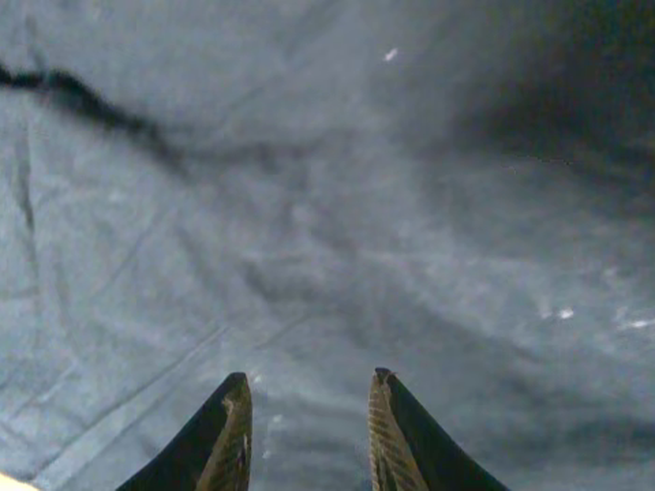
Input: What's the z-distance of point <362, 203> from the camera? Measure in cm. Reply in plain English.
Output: Point <362, 203> is at a depth of 16.6 cm.
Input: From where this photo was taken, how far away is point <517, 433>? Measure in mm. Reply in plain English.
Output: Point <517, 433> appears at a camera distance of 168 mm.
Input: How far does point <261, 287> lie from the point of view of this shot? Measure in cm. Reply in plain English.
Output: The camera is separated from point <261, 287> by 18.6 cm.
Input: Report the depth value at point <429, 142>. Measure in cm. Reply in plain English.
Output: The estimated depth of point <429, 142> from the camera is 15.5 cm.
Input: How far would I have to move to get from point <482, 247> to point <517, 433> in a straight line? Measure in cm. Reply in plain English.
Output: The 3D distance between point <482, 247> and point <517, 433> comes to 7.2 cm.
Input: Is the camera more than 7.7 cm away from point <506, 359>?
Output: Yes
